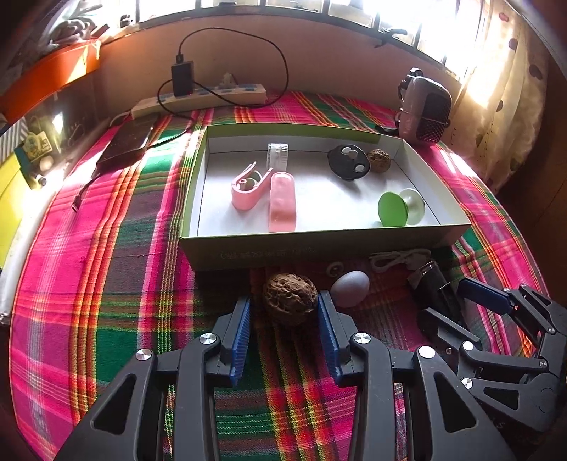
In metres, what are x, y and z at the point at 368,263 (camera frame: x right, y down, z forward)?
(0.062, 0.017, 0.151)

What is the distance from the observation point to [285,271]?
14.0cm

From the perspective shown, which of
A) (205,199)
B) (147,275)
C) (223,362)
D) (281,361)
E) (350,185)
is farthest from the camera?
(350,185)

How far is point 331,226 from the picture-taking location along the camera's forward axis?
0.555ft

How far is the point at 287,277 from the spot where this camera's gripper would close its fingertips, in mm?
22

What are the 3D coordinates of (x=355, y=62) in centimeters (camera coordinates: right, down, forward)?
(17.5, -43.3, 37.6)

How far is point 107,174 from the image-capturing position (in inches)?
7.35

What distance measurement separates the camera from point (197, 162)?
6.00 inches

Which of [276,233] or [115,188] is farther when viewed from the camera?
[115,188]

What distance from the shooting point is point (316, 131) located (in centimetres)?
21.3

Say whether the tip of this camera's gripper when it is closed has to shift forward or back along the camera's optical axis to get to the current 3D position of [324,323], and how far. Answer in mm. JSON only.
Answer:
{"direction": "back", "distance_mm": 36}

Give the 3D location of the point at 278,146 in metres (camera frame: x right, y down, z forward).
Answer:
(-0.004, -0.085, 0.185)

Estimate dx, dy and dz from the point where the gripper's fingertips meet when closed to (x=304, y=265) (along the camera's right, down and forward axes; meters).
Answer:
(0.015, -0.018, 0.014)

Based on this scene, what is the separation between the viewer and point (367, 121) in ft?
1.161

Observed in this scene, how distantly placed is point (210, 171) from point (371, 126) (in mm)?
312

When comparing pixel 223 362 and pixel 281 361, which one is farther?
pixel 281 361

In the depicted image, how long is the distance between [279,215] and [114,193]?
6.95 inches

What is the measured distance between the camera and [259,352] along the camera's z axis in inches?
4.33

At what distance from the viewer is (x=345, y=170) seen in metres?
0.201

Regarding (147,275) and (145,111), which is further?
(145,111)

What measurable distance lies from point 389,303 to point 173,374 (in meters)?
0.135

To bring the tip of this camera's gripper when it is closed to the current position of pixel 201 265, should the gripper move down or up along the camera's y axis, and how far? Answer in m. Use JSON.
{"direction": "up", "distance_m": 0.020}

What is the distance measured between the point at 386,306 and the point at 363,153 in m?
0.152

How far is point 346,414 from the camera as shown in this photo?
0.090m

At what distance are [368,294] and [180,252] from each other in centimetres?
13.3

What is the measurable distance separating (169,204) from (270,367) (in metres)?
0.151

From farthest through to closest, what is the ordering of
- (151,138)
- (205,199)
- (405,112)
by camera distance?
1. (405,112)
2. (151,138)
3. (205,199)
